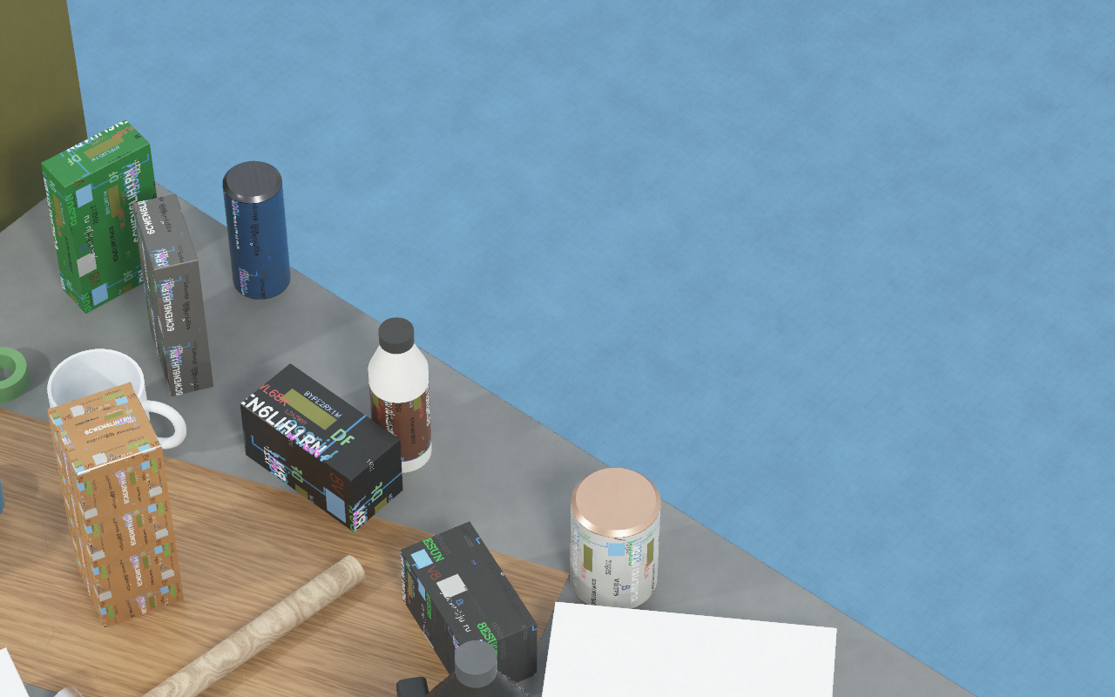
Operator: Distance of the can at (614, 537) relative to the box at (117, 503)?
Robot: 0.40 m
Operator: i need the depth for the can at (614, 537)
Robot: 2.52 m
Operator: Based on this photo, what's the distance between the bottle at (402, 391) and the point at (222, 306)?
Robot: 0.28 m
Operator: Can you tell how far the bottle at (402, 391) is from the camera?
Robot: 2.62 m
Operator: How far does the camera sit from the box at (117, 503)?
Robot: 2.48 m
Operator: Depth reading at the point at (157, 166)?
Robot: 4.09 m
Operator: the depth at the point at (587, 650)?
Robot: 2.49 m
